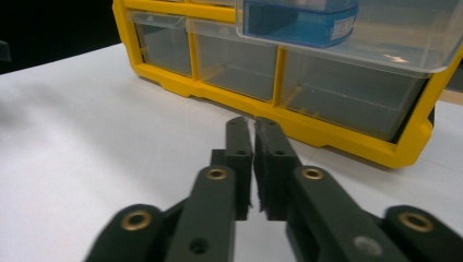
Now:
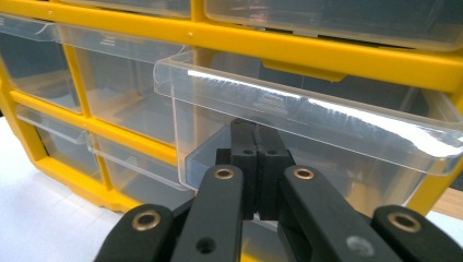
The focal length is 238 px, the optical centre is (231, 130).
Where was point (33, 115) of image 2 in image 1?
[140, 15]
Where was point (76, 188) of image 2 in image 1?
[168, 82]
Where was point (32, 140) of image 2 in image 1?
[134, 45]
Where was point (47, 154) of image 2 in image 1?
[143, 61]
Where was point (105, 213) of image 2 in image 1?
[190, 101]
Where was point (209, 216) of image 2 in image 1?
on the gripper
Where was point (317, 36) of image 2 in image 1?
out of view
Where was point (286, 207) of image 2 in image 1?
on the gripper
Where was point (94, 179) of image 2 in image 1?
[183, 75]
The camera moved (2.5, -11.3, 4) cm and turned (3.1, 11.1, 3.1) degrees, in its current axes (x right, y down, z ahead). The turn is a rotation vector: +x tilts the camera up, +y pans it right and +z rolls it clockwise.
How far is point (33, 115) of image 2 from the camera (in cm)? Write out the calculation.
In image 1: (140, 15)
Lens distortion: small
Corrected for the turn = (140, 15) rotated by (-3.1, -11.1, -3.1) degrees = (79, 26)
Parallax in y = 26 - 115 = -89 px
Pixels from centre = 26 - 130 = -104 px
Depth = (focal length * move down - pixels from centre * move ahead) / parallax = (238 * (-11.3) - (-104) * 4) / (-89) = (-2689.4 - (-416)) / (-89) = -2273.4 / (-89) = 25.5 cm
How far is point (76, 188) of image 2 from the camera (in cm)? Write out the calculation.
In image 1: (168, 82)
Lens distortion: small
Corrected for the turn = (168, 82) rotated by (-3.1, -11.1, -3.1) degrees = (114, 97)
Parallax in y = 97 - 188 = -91 px
Pixels from centre = 97 - 130 = -33 px
Depth = (focal length * move down - pixels from centre * move ahead) / parallax = (238 * (-11.3) - (-33) * 4) / (-91) = (-2689.4 - (-132)) / (-91) = -2557.4 / (-91) = 28.1 cm
